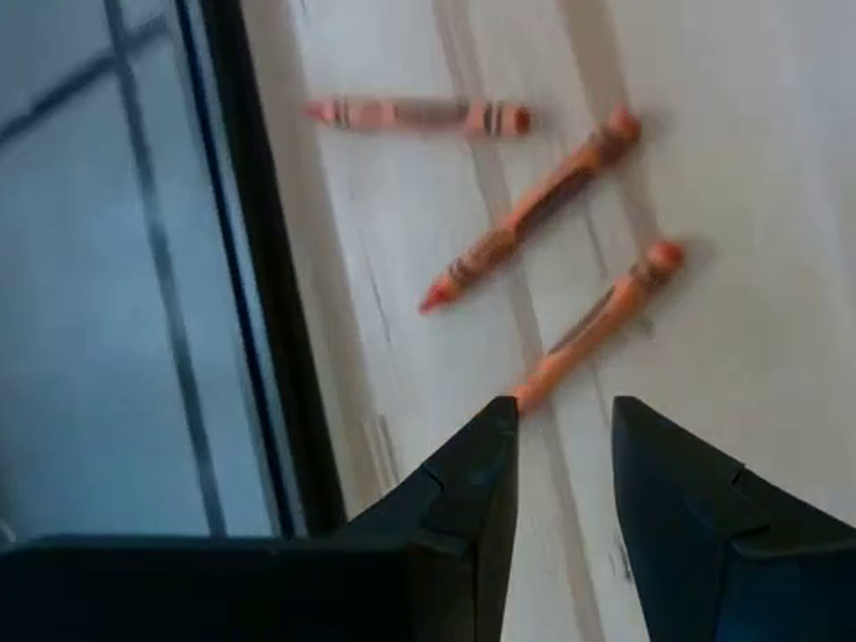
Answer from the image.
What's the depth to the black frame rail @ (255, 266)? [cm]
21.7 centimetres
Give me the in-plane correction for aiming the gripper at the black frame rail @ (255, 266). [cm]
10.9 centimetres to the left and 0.2 centimetres up
